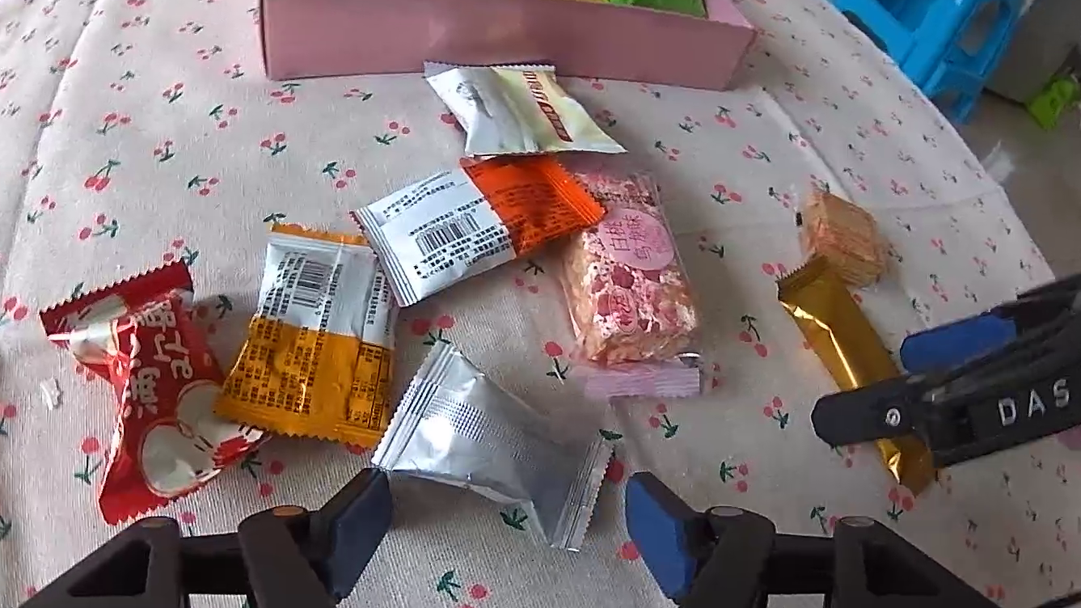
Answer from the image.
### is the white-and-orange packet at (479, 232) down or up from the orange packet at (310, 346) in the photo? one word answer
up

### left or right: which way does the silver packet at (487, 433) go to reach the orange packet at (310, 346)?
left

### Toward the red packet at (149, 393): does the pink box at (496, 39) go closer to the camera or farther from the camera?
closer

